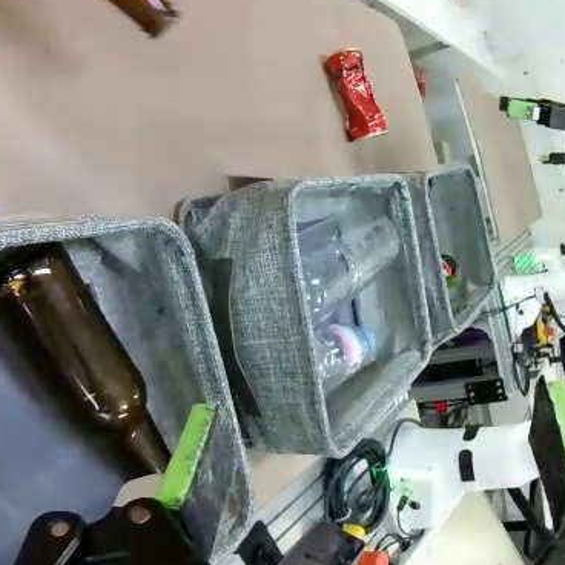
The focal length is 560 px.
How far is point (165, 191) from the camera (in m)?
0.456
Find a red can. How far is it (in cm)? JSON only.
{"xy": [364, 118], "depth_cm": 73.2}
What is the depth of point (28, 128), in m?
0.354
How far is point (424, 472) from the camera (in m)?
0.872
